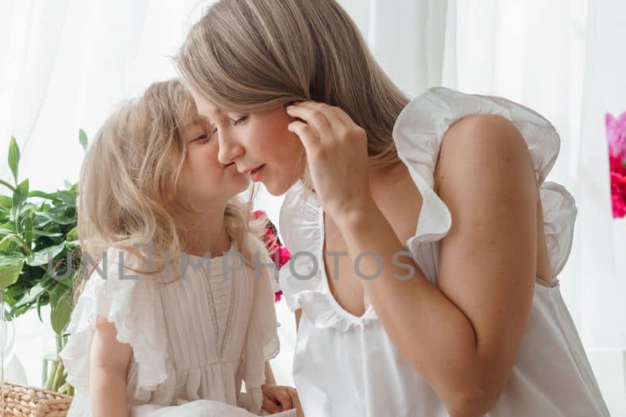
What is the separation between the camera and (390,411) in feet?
4.14

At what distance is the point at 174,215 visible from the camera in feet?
5.31

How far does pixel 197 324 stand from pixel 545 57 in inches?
42.3

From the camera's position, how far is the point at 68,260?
5.73ft

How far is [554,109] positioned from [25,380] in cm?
116

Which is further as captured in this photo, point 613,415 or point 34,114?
point 613,415

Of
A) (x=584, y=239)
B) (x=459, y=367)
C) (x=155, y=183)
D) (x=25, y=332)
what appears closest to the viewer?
(x=459, y=367)

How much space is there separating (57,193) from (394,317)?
2.60 ft

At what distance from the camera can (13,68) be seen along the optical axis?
5.99 ft

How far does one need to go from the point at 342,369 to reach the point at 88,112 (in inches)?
31.1

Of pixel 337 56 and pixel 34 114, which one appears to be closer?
pixel 337 56

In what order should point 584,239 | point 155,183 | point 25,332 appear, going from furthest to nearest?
point 584,239, point 25,332, point 155,183

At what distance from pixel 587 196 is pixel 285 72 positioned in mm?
1139

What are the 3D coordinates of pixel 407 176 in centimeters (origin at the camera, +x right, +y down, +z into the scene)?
(11, -4, 135)

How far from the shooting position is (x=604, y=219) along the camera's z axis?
2296 millimetres

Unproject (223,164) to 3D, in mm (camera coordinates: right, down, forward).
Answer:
(-122, -60, 1554)

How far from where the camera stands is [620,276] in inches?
111

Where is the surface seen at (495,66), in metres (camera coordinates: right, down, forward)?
(0.37, -0.29, 2.36)

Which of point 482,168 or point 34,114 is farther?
point 34,114

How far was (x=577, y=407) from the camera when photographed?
1276 millimetres

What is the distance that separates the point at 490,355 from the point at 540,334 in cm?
11

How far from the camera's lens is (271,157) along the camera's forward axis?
1.34 meters

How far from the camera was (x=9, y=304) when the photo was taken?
1748 mm
